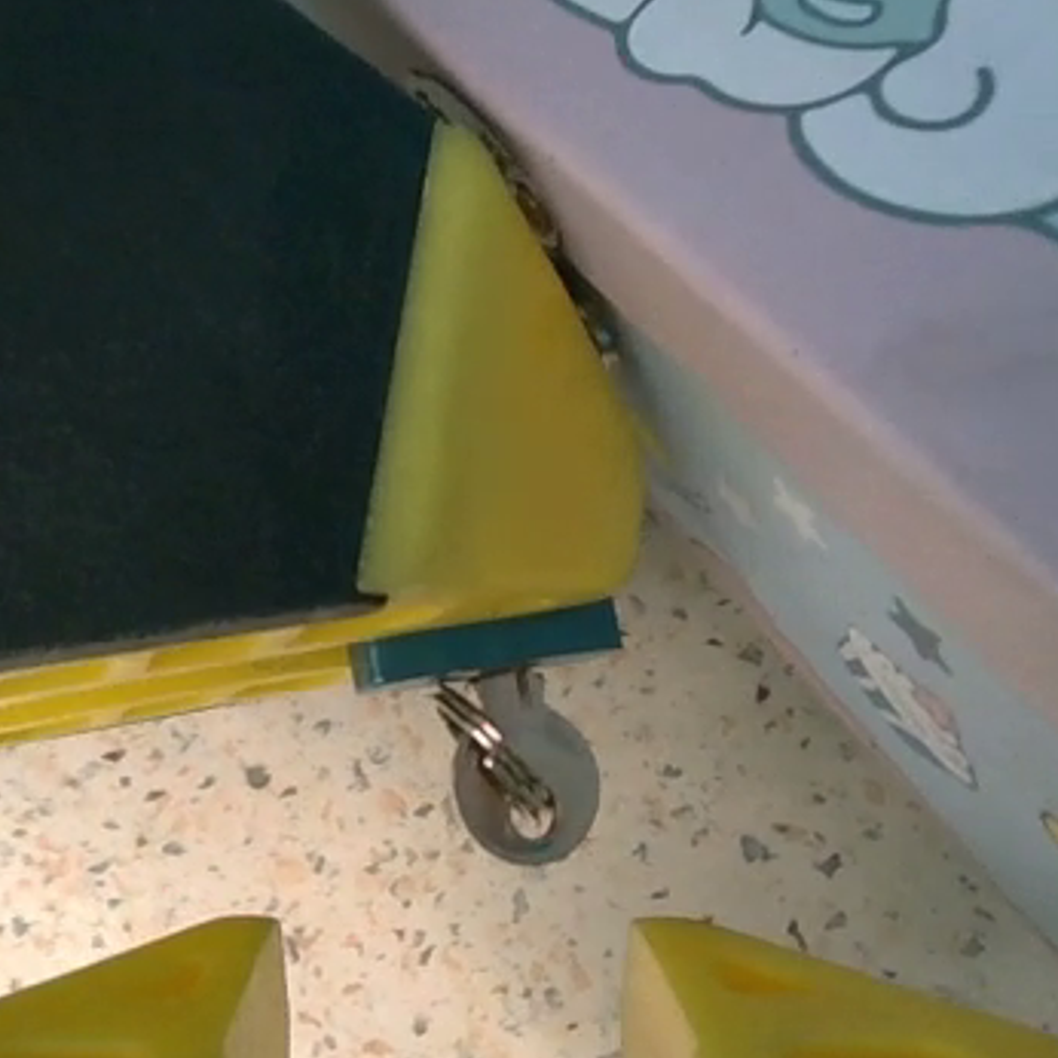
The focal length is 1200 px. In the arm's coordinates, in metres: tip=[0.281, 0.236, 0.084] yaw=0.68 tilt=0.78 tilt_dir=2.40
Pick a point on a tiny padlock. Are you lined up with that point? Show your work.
Tiny padlock: pixel (493, 646)
Where the gripper would land if lowered vertically: (535, 948)
Gap right in the image ≈ 0.004 m
Gap up in the image ≈ 0.026 m
Image right, in the arm's axes = (cos(yaw), sin(yaw)) = (cos(0.68), sin(0.68)) = (0.778, 0.629)
Image up, in the arm's axes = (-sin(yaw), cos(yaw)) = (-0.629, 0.778)
Move = gap right × image right + gap up × image up = 0.004 × (0.778, 0.629) + 0.026 × (-0.629, 0.778) = (-0.013, 0.023) m
New position = tip + move = (0.281, 0.236) + (-0.013, 0.023) = (0.268, 0.259) m
Length of the move = √((-0.013)² + 0.023²) = 0.026 m
Lined up (within 0.02 m)? 0.026 ≥ 0.02, so no
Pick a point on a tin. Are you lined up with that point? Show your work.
Tin: pixel (921, 246)
Where the gripper would land if lowered vertically: (535, 948)
Gap right in the image ≈ 0.035 m
Gap up in the image ≈ 0.045 m
Image right, in the arm's axes = (cos(yaw), sin(yaw)) = (cos(0.68), sin(0.68)) = (0.778, 0.629)
Image up, in the arm's axes = (-sin(yaw), cos(yaw)) = (-0.629, 0.778)
Move = gap right × image right + gap up × image up = 0.035 × (0.778, 0.629) + 0.045 × (-0.629, 0.778) = (-0.001, 0.057) m
New position = tip + move = (0.281, 0.236) + (-0.001, 0.057) = (0.280, 0.293) m
Length of the move = √((-0.001)² + 0.057²) = 0.057 m
Lined up (within 0.02 m)? 0.057 ≥ 0.02, so no
